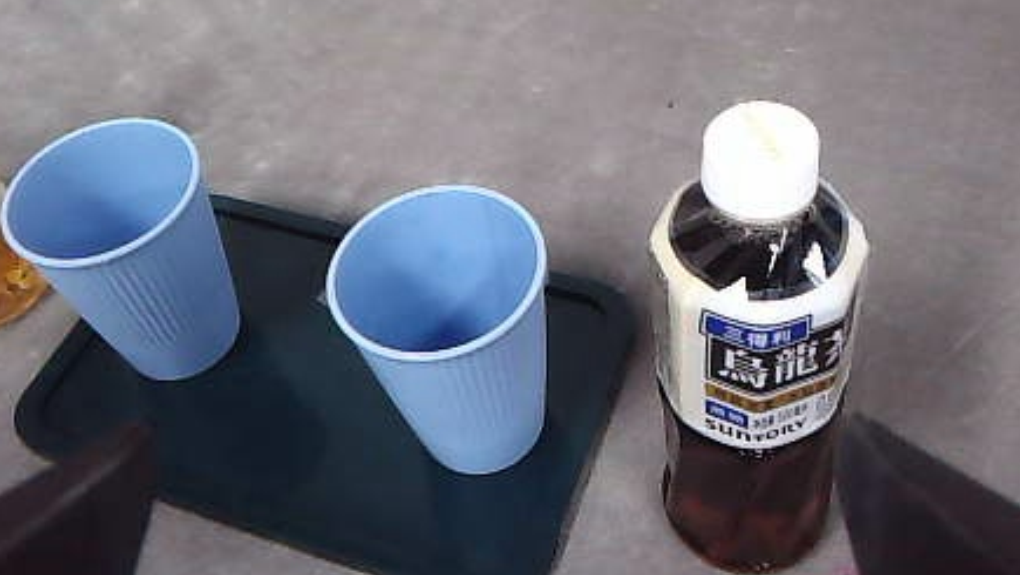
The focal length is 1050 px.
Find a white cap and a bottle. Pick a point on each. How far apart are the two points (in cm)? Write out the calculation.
White cap: at (760, 160), depth ≈ 27.8 cm
Bottle: at (760, 247), depth ≈ 28.9 cm
Difference across the image ≈ 2.4 cm
Depth difference = 28.9 - 27.8 = 1.1 cm
Straight-line distance = sqrt(difference across the image^2 + depth difference^2) = sqrt(2.4^2 + 1.1^2) = 2.6 cm
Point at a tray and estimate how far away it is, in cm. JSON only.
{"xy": [284, 447], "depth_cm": 47.0}
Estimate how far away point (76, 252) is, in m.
0.471
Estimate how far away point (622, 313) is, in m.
0.493
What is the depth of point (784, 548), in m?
0.400
